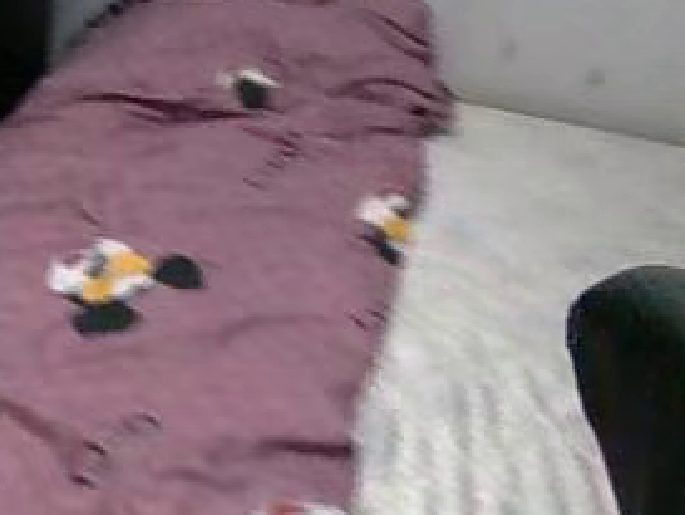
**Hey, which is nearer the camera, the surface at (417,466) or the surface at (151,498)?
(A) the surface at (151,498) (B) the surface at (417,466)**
A

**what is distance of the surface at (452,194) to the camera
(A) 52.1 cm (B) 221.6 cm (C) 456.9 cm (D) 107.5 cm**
D

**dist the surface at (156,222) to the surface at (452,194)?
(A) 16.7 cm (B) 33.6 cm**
B

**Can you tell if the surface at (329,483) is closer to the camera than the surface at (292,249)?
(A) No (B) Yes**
B

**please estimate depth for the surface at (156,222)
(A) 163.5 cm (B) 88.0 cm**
B

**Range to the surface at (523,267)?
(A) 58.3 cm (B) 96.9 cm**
B

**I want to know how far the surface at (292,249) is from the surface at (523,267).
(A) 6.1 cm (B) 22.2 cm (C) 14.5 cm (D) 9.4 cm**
B

